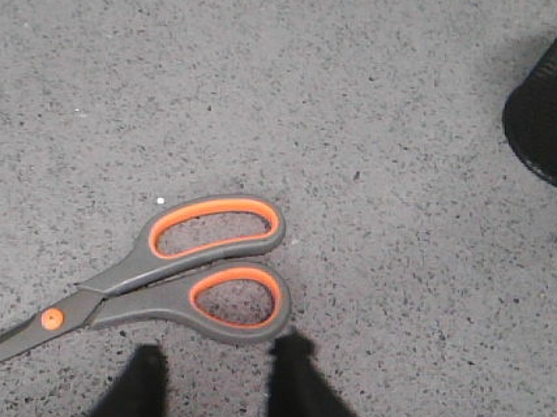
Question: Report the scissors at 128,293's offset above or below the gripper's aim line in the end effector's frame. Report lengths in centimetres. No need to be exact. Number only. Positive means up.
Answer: -7

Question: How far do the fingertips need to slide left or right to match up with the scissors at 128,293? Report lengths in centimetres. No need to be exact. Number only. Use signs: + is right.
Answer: -4

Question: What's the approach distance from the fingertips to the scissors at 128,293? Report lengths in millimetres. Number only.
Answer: 177

